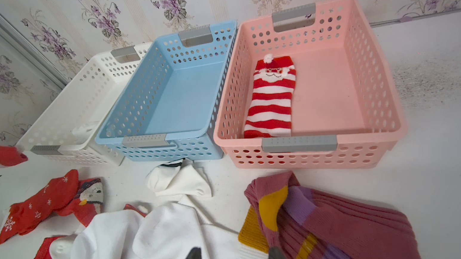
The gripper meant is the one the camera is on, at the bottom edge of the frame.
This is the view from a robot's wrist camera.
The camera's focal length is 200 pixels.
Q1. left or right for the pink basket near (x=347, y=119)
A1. Confirmed: right.

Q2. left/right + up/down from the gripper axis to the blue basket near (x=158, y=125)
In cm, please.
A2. Shift 16.1 centimeters to the left and 7.4 centimeters down.

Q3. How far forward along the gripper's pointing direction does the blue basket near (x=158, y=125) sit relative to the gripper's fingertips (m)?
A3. About 0.344 meters, forward only.

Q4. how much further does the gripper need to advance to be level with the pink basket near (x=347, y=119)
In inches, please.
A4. 9.3 inches along the approach axis.

